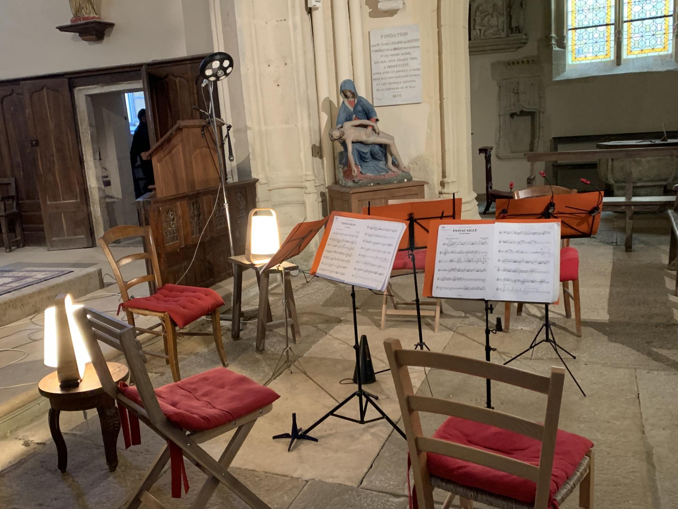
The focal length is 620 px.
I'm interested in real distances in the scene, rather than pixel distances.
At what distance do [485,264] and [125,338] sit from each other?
54.4 inches

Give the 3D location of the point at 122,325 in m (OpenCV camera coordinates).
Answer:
(-0.72, 0.24, 2.06)

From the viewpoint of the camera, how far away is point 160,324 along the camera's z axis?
4.52 metres

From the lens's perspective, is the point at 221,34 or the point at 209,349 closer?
the point at 209,349

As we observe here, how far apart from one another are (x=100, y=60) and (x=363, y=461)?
21.1 feet

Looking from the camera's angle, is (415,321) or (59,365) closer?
(59,365)

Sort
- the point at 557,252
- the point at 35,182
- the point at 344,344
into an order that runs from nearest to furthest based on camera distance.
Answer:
the point at 557,252
the point at 344,344
the point at 35,182

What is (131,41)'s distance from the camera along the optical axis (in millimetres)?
7192

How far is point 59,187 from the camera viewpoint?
797 centimetres

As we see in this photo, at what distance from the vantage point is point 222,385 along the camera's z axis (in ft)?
7.83

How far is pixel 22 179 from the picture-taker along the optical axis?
8.25 metres

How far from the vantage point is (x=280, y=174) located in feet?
20.6

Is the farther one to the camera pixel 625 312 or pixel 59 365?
pixel 625 312

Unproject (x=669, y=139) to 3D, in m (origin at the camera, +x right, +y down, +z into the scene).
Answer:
(4.87, -1.70, 9.19)

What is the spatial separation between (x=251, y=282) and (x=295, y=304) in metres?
1.25

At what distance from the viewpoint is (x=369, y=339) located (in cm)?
415

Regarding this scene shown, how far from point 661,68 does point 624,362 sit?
8.02 m

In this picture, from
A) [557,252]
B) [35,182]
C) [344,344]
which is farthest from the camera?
[35,182]

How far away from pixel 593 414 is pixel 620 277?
8.66 ft

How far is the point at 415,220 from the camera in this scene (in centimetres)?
352

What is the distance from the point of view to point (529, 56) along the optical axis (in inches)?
405

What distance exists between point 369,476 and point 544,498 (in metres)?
1.14

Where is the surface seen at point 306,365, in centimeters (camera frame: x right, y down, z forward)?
(-20, 68, 378)
